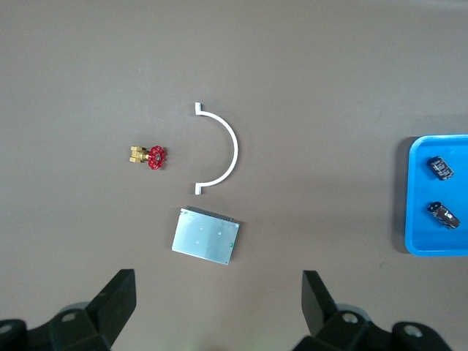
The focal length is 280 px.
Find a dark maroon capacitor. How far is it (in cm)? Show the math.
Location: (436, 164)
Opposite edges: (432, 158), (448, 178)
Apparent size = √((448 - 432)² + (178 - 158)²) = 26 px
Real size ≈ 5.6 cm
Depth = focal length × real size / apparent size = 280 × 5.6 / 26 = 60.3 cm
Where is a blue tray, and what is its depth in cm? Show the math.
Location: (426, 238)
Opposite edges: (436, 135), (436, 255)
Apparent size = 255 - 135 = 120 px
Real size ≈ 25.9 cm
Depth = focal length × real size / apparent size = 280 × 25.9 / 120 = 60.4 cm
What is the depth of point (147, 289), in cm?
67.6
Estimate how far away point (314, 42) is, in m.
0.59
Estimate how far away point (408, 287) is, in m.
0.66
